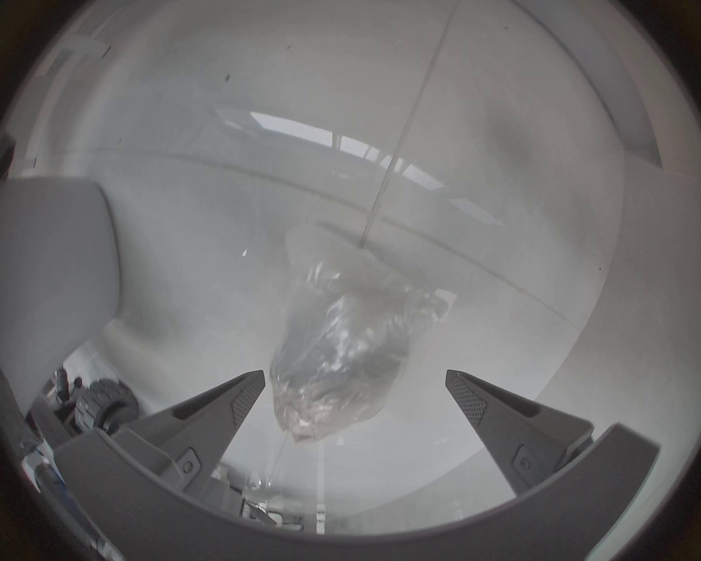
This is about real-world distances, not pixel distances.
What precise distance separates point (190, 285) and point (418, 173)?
20.5cm

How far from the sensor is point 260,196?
0.117 m

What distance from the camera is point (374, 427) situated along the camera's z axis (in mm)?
210

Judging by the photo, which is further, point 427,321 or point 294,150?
point 427,321

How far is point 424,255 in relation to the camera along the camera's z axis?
0.462 ft

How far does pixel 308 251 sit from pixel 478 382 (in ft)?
0.416

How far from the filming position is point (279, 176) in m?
0.114

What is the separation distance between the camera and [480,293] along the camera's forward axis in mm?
157

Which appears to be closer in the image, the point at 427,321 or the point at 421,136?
the point at 421,136

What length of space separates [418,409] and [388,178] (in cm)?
26.0

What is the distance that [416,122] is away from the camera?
0.108m

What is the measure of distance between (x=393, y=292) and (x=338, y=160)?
0.101m

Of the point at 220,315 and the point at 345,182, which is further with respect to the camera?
the point at 220,315

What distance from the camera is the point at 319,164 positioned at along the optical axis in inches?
4.50

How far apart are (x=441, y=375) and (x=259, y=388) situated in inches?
7.45

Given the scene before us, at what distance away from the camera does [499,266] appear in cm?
15.0

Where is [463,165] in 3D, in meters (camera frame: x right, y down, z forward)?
(0.088, -0.089, 0.119)

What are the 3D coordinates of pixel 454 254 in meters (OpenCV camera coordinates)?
(0.085, -0.021, 0.143)

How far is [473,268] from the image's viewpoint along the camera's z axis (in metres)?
0.149

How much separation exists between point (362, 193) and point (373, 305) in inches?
3.12

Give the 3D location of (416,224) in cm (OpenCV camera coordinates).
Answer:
(4.8, -4.2, 13.3)
